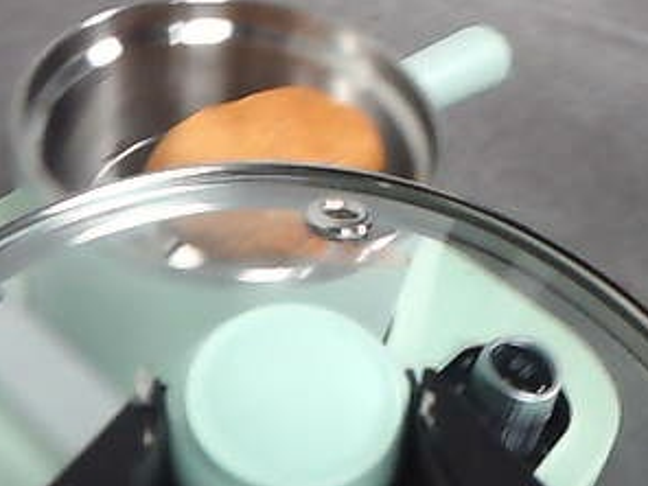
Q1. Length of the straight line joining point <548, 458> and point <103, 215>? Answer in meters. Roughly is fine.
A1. ~0.24 m

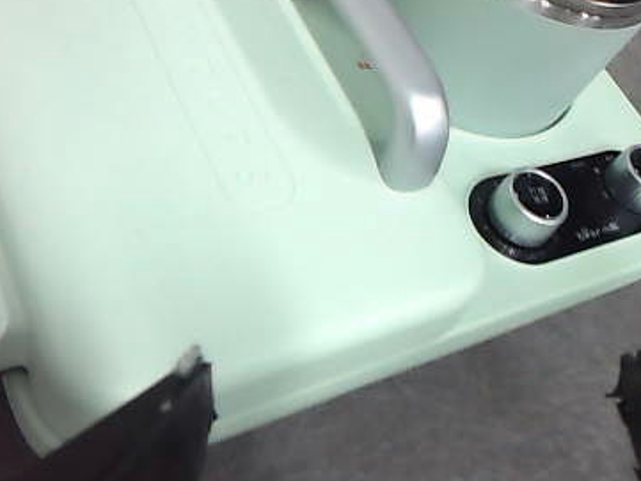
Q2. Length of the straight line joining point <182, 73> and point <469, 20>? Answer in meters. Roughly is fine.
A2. ~0.12 m

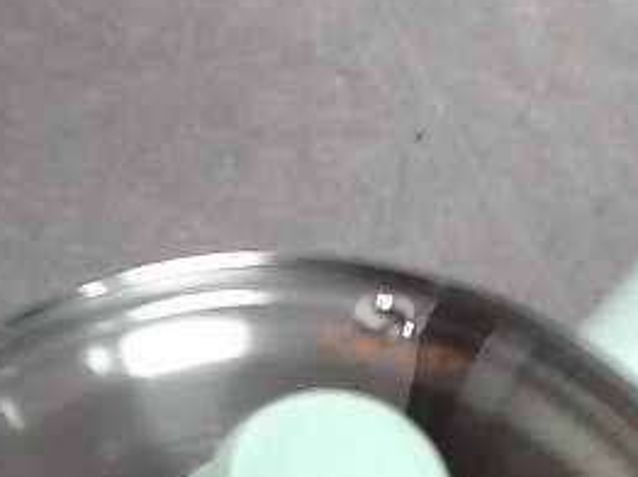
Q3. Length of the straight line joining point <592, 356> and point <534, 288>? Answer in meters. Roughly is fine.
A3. ~0.21 m

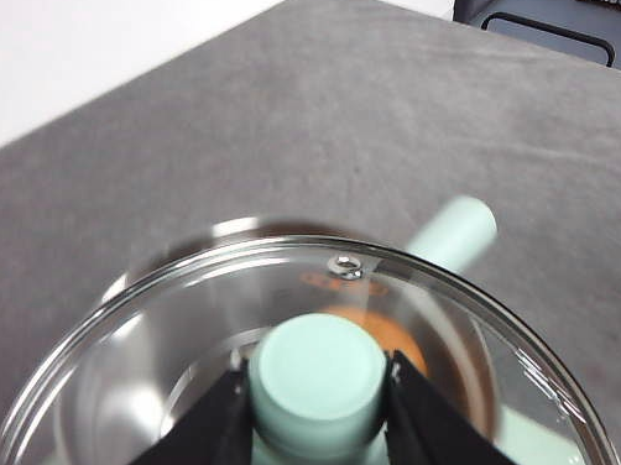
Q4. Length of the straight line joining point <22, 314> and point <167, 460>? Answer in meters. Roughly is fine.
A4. ~0.36 m

